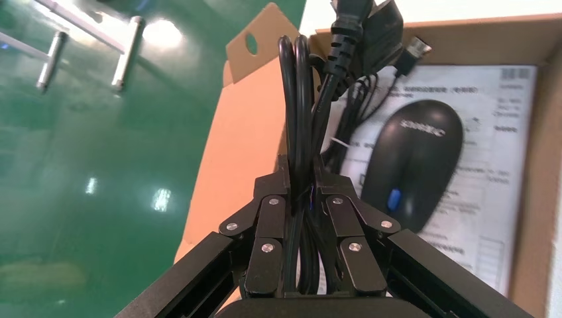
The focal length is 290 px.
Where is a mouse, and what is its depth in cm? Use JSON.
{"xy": [418, 156], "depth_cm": 21.6}
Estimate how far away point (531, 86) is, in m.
0.213
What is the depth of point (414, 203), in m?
0.217
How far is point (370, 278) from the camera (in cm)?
8.2
